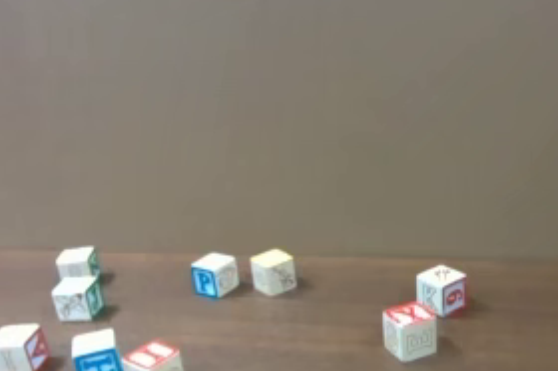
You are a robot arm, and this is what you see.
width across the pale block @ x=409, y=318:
3.6 centimeters
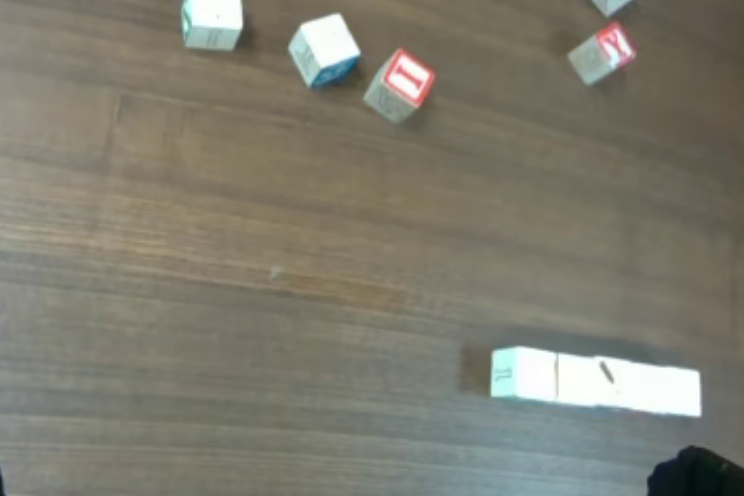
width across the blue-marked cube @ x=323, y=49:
3.8 centimeters
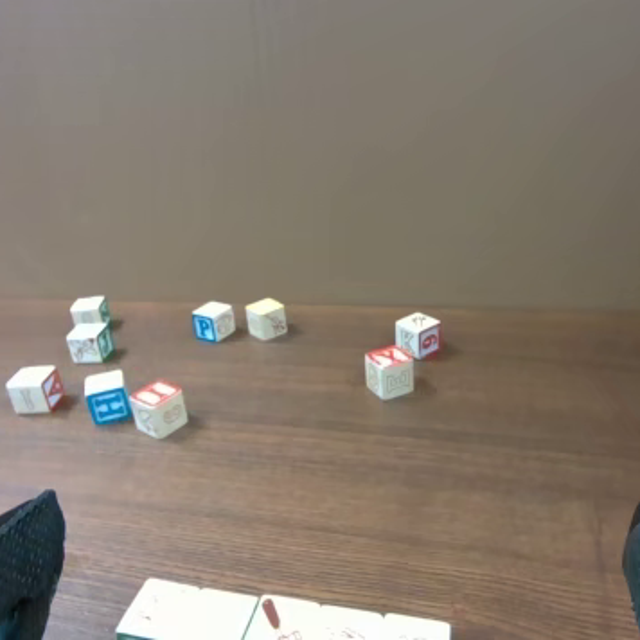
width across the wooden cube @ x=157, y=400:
4.2 centimeters
